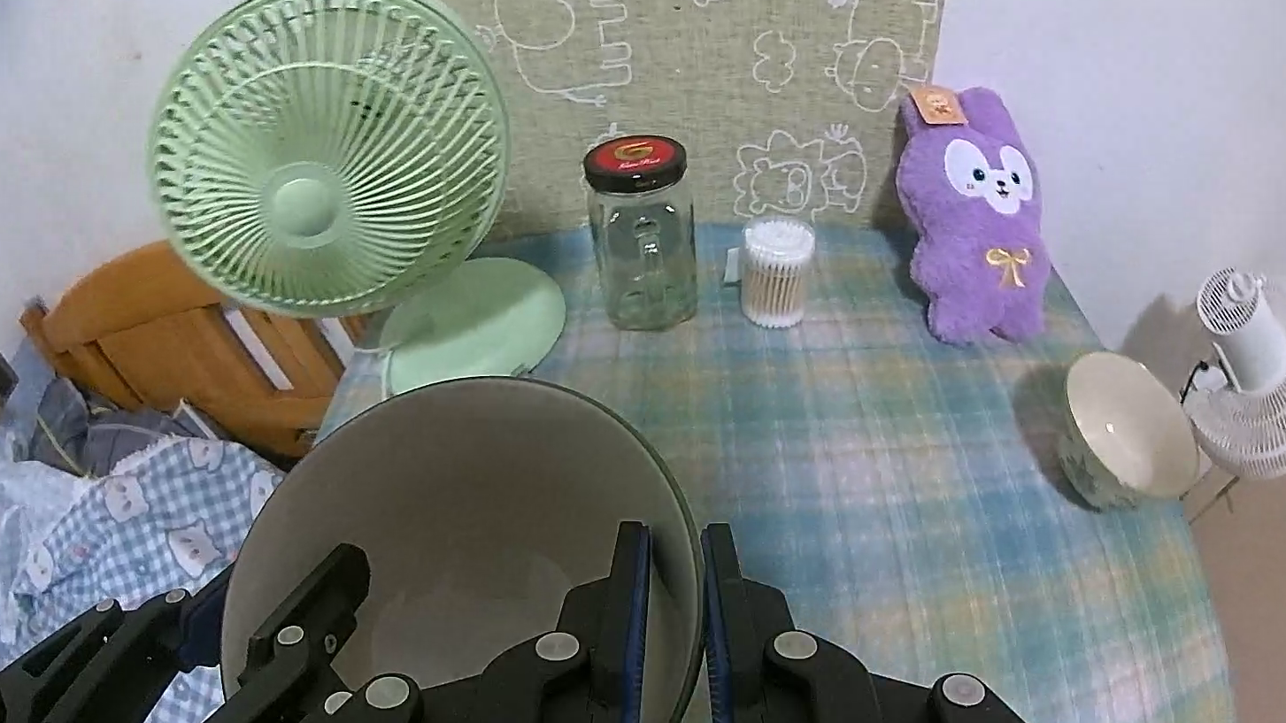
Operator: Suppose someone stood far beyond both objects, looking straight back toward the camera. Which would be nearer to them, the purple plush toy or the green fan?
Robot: The purple plush toy
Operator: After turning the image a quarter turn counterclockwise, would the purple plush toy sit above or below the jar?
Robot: Above
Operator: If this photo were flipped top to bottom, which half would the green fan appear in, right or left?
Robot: Left
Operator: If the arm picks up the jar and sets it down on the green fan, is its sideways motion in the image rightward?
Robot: No
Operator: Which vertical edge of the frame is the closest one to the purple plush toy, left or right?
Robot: Right
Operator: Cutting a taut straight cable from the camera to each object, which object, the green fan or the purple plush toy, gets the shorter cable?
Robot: The green fan
